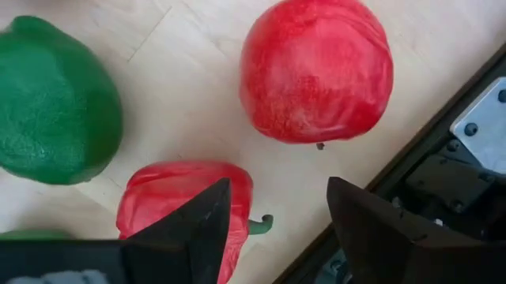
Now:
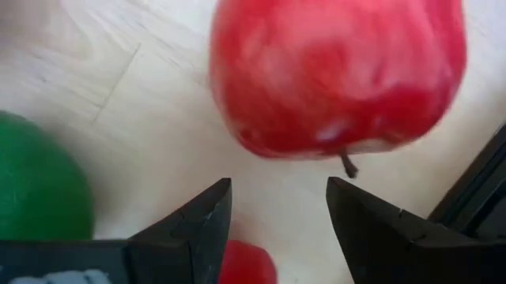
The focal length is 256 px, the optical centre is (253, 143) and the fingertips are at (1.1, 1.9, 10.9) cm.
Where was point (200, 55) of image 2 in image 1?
[216, 22]
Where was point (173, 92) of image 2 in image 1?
[192, 47]
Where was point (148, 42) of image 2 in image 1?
[177, 6]
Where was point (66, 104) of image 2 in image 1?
[111, 44]
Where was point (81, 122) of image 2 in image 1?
[119, 59]
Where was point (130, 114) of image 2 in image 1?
[156, 59]
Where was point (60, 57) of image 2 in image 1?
[113, 9]
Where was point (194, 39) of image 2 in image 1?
[213, 9]
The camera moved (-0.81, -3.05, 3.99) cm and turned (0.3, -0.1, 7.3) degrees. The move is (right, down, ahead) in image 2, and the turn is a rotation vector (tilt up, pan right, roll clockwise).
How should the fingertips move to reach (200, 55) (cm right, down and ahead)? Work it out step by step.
Match in image 1: (216, 22)
Lens distortion: small
Corrected for the turn = (216, 22) rotated by (-0.3, 0.1, -7.3) degrees = (202, 29)
Shift in y = 29 - 55 = -26 px
Pixels from centre = 29 - 143 = -114 px
Depth = (focal length * move down - pixels from centre * move ahead) / shift = (256 * (-3.05) - (-114) * 3.99) / (-26) = (-780.8 - (-454.86)) / (-26) = -325.94 / (-26) = 12.5 cm
Right of the camera = (x - centre x) * depth / focal length = (200 - 253) * 12.5 / 256 = -2.6 cm
Down from the camera = (y - centre y) * depth / focal length = (55 - 143) * 12.5 / 256 = -4.3 cm
Offset = (right, down, depth) - fingertips = (-2.6, -4.3, 12.5) - (1.1, 1.9, 10.9) = (-3.7, -6.2, 1.6) cm
Is that point where the fingertips would close? no
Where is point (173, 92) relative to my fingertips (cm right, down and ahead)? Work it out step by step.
Match in image 1: (192, 47)
Lens distortion: small
Corrected for the turn = (192, 47) rotated by (-0.3, 0.1, -7.3) degrees = (181, 57)
Shift in y = 57 - 92 = -35 px
Pixels from centre = 57 - 143 = -86 px
Depth = (focal length * move down - pixels from centre * move ahead) / shift = (256 * (-3.05) - (-86) * 3.99) / (-35) = (-780.8 - (-343.14)) / (-35) = -437.66 / (-35) = 12.5 cm
Right of the camera = (x - centre x) * depth / focal length = (173 - 253) * 12.5 / 256 = -3.9 cm
Down from the camera = (y - centre y) * depth / focal length = (92 - 143) * 12.5 / 256 = -2.5 cm
Offset = (right, down, depth) - fingertips = (-3.9, -2.5, 12.5) - (1.1, 1.9, 10.9) = (-5.0, -4.4, 1.6) cm
Is that point where the fingertips would close? no
